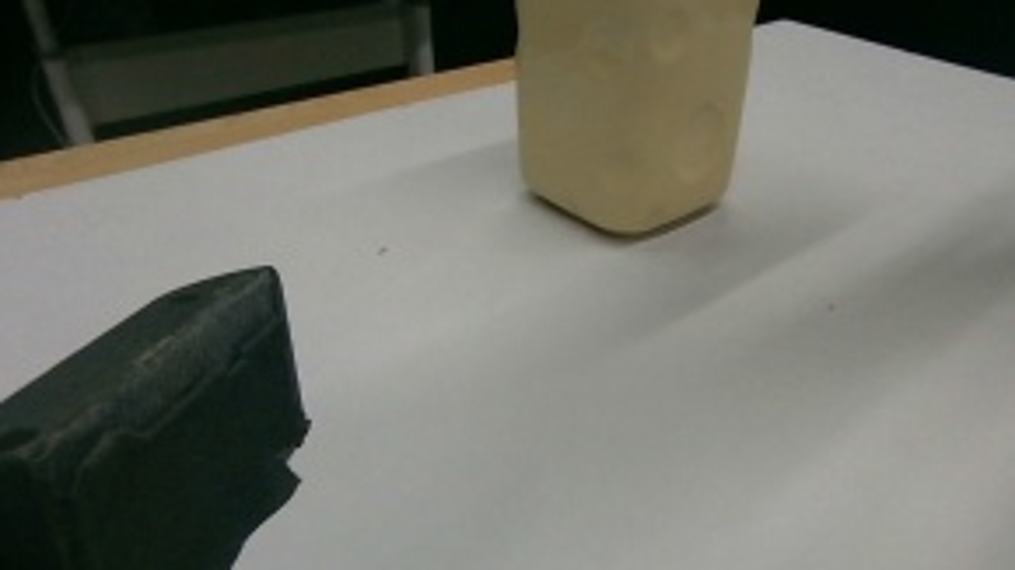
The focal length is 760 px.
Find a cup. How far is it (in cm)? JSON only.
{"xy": [638, 1], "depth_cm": 27.4}
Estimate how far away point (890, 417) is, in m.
0.252
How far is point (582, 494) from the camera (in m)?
0.217
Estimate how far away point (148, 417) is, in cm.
6.5
